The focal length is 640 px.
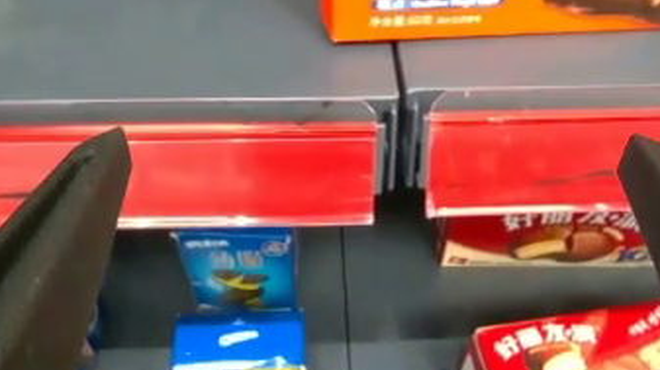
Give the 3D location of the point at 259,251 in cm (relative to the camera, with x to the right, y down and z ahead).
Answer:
(-5.9, 5.6, 54.1)

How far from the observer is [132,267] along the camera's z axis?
63.1cm

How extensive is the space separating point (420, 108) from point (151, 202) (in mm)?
105

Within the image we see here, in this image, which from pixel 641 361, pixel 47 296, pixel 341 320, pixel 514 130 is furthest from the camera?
pixel 341 320

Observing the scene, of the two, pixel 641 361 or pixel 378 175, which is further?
pixel 641 361

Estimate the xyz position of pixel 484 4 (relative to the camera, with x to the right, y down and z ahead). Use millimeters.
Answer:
(57, -67, 235)

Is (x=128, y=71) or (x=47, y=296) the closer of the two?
(x=47, y=296)

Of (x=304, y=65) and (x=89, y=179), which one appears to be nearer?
(x=89, y=179)

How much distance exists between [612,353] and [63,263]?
1.566ft

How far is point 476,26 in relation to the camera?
9.51 inches

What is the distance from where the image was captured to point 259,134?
228mm

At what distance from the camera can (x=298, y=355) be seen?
459 mm

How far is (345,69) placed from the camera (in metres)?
0.239

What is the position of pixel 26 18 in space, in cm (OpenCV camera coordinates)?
(-12.3, -6.8, 25.7)

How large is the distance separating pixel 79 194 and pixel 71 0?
19.1 cm

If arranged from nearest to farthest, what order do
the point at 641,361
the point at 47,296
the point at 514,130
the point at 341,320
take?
the point at 47,296 → the point at 514,130 → the point at 641,361 → the point at 341,320

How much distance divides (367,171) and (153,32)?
0.102 metres

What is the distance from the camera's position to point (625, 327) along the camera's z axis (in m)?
0.491

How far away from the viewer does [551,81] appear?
0.762 feet

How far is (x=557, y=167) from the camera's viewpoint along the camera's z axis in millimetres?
238

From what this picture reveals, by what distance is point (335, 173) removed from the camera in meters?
0.236

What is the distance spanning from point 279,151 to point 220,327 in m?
0.272

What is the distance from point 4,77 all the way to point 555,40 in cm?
20.9
